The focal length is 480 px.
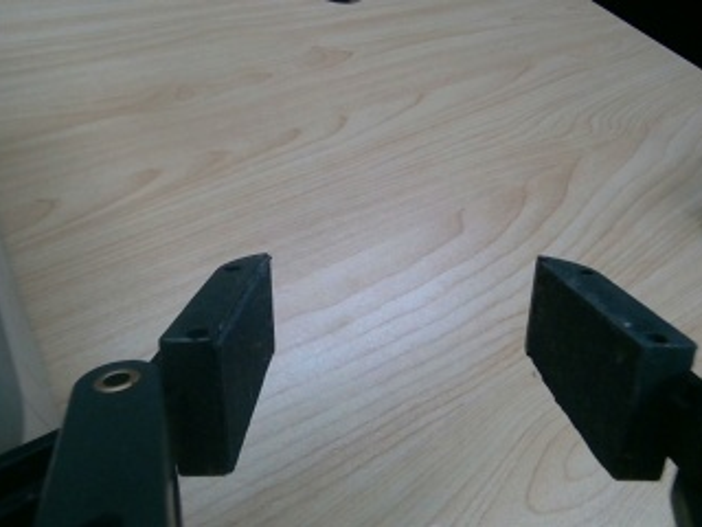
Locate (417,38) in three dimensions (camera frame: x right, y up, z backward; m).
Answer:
(0.052, 0.175, -0.368)

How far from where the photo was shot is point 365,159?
27.5 cm

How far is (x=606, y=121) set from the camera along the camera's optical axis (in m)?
0.340

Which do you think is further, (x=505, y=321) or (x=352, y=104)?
(x=352, y=104)

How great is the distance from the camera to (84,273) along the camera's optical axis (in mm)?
204

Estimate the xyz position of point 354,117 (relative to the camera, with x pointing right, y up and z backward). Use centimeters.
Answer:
(0.2, 9.1, -29.7)

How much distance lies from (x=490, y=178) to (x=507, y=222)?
0.035 m

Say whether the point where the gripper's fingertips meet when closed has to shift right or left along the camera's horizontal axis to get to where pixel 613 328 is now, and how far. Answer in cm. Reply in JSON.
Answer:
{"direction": "right", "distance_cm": 3.0}

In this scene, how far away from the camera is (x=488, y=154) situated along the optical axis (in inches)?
11.63

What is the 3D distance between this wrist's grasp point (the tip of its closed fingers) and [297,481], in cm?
9.6

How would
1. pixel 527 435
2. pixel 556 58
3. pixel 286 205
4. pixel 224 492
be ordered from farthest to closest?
pixel 556 58
pixel 286 205
pixel 527 435
pixel 224 492

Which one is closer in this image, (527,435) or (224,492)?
(224,492)

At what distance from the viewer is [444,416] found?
0.631 ft

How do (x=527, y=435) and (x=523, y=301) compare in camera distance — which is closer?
(x=527, y=435)

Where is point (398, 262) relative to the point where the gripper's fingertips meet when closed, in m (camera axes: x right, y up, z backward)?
(0.012, 0.007, -0.122)

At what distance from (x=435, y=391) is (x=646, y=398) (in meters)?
0.133

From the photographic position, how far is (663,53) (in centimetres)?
42.3

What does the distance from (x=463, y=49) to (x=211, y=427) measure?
369 millimetres

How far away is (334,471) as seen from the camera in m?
0.174

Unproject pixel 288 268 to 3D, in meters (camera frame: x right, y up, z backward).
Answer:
(-0.029, -0.003, -0.223)

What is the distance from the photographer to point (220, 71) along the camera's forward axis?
303 millimetres

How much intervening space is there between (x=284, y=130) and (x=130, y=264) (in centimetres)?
11.9

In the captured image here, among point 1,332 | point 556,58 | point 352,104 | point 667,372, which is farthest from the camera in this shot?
point 556,58

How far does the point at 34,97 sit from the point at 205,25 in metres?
0.126

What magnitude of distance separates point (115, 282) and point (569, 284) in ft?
0.604

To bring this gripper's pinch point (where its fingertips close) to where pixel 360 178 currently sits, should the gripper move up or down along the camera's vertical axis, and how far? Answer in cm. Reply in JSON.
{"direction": "up", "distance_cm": 5.4}

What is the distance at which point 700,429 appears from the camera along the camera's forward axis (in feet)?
0.208
